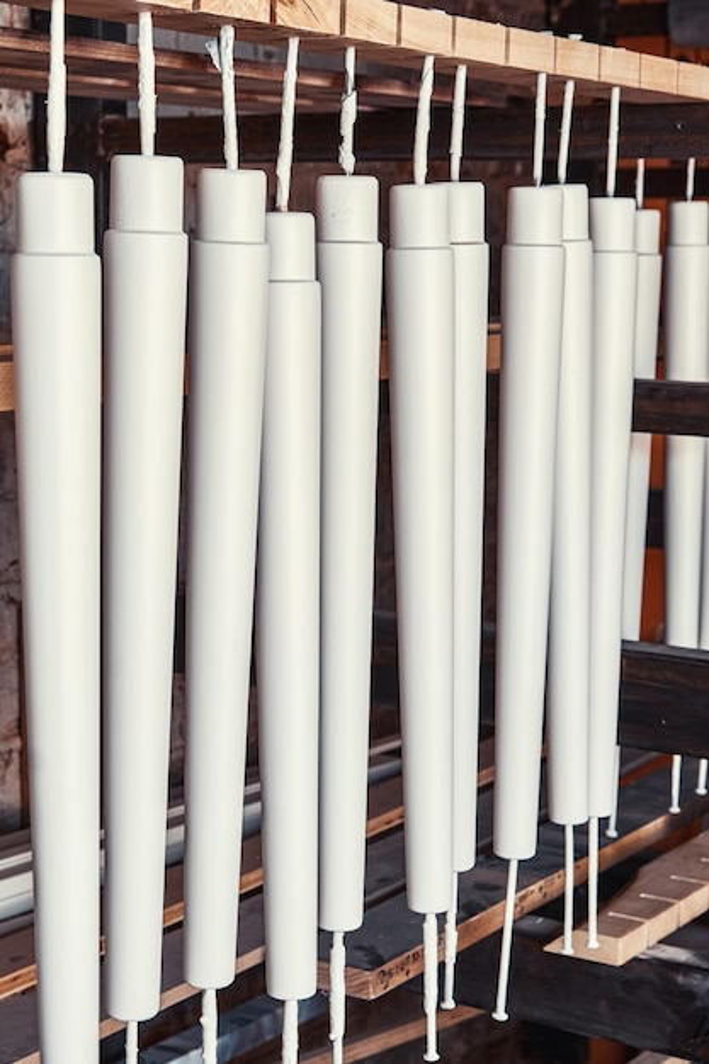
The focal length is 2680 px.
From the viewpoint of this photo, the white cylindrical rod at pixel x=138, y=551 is 2.2 m away.
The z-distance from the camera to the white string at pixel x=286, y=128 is 2.2 m.
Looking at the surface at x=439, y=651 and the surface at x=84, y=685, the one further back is the surface at x=439, y=651.
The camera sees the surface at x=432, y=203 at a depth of 2.4 m.
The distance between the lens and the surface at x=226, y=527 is 2.2 m.
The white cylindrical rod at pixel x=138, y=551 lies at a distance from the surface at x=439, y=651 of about 0.5 m.
